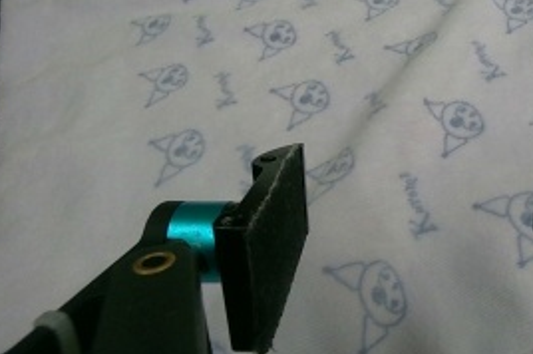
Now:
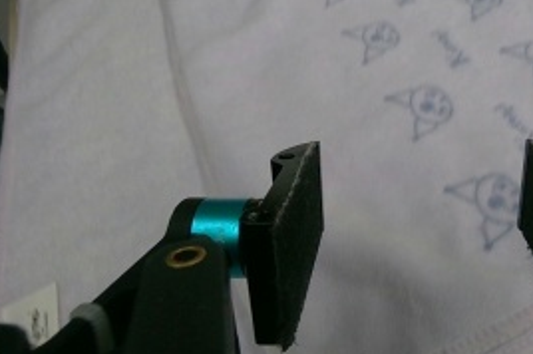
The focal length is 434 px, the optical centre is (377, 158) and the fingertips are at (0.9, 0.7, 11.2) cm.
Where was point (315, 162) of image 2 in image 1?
[297, 164]
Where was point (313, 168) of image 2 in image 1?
[295, 171]
